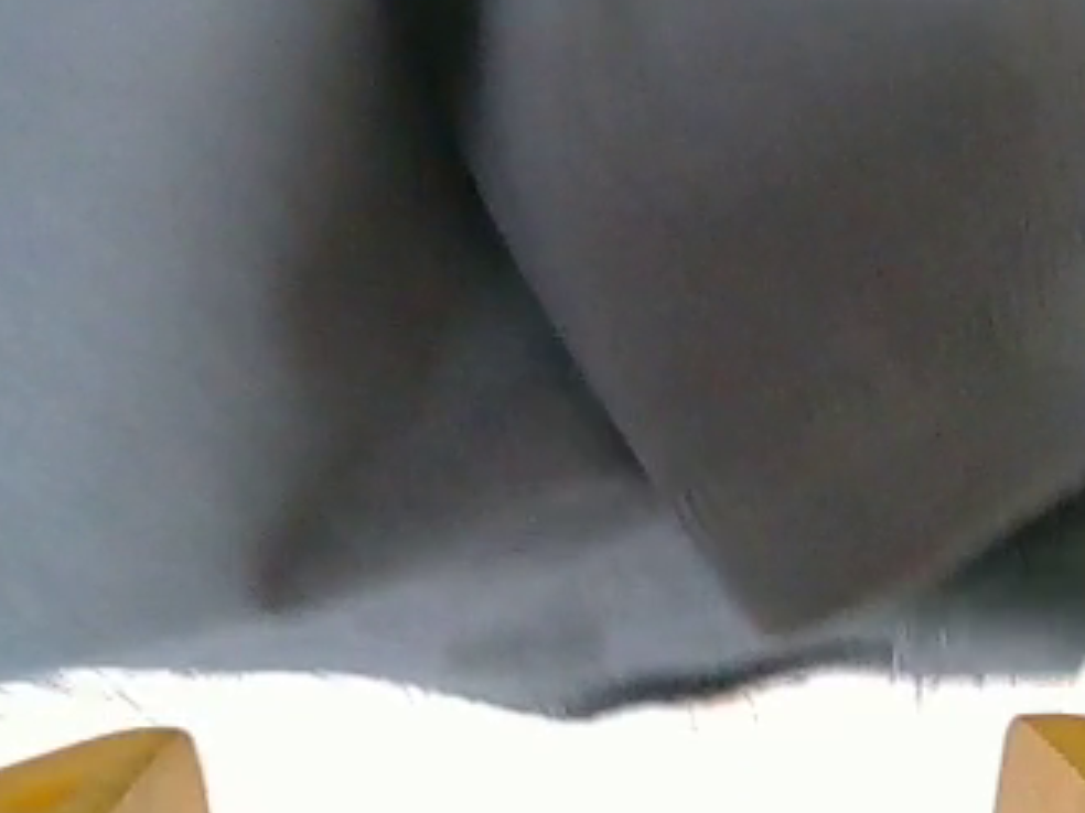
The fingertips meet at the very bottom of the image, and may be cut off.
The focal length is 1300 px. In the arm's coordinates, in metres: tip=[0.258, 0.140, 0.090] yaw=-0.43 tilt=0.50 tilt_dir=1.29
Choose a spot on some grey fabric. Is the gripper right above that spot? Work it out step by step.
Grey fabric: at (517, 100)
Spot straight below the gripper: (644, 607)
Error right in the image: about -0.010 m
Error up in the image: about 0.058 m
Image right, in the arm's axes = (cos(yaw), sin(yaw)) = (cos(-0.43), sin(-0.43)) = (0.909, -0.417)
Image up, in the arm's axes = (-sin(yaw), cos(yaw)) = (0.417, 0.909)
Move = error right * image right + error up * image up = -0.010 * (0.909, -0.417) + 0.058 * (0.417, 0.909) = (0.015, 0.057) m
Goal = tip + move = (0.258, 0.140) + (0.015, 0.057) = (0.273, 0.197) m
Length of the move = sqrt(0.015^2 + 0.057^2) = 0.059 m
Lined up (within 0.02 m)? 0.059 >= 0.02, so no
